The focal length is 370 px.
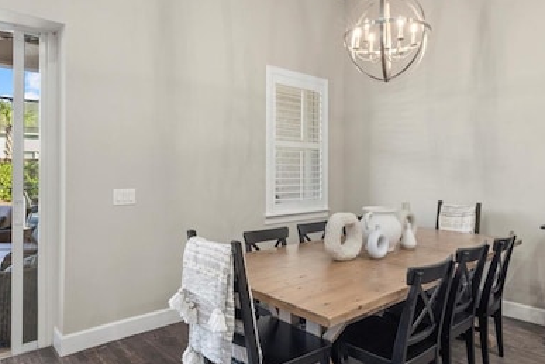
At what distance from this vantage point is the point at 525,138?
3.36m

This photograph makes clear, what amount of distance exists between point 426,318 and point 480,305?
2.34ft

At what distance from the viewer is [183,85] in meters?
3.46

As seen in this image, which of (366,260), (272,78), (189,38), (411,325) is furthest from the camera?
(272,78)

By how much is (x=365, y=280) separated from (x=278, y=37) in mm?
3153

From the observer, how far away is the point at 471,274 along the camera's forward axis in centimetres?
223

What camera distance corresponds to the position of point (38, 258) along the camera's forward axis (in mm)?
3002

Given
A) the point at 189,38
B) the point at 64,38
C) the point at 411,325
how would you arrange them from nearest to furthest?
the point at 411,325, the point at 64,38, the point at 189,38

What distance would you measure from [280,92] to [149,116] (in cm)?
165

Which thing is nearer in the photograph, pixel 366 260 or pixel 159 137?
pixel 366 260

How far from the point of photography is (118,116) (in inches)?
122

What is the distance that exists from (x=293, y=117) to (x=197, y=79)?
4.46 ft

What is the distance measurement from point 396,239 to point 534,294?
6.22 ft

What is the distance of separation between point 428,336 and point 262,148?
2.59 m

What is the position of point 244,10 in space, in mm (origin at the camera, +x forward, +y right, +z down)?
(3868, -285, -1780)

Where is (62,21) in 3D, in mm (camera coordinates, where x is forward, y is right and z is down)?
(2797, -1534, -1177)

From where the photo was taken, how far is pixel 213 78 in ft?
12.0

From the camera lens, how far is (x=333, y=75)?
16.0 ft

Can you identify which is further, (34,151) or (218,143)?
(218,143)

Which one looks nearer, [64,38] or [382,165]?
[64,38]

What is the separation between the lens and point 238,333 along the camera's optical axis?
1799 mm

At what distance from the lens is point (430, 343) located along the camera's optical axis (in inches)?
78.8

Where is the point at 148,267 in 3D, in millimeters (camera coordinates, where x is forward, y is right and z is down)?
(3304, -1063, 732)
